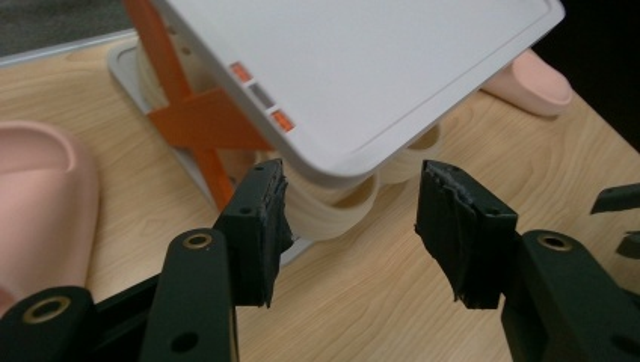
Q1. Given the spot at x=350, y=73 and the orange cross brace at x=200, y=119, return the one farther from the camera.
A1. the orange cross brace at x=200, y=119

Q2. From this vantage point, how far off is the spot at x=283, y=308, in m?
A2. 0.256 metres

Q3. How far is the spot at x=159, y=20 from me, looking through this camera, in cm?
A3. 15.8 centimetres

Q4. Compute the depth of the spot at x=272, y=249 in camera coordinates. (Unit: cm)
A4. 8.6 centimetres

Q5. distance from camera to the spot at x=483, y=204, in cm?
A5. 7.6 centimetres

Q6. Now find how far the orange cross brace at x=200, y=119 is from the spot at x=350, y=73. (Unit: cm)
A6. 9.2 centimetres

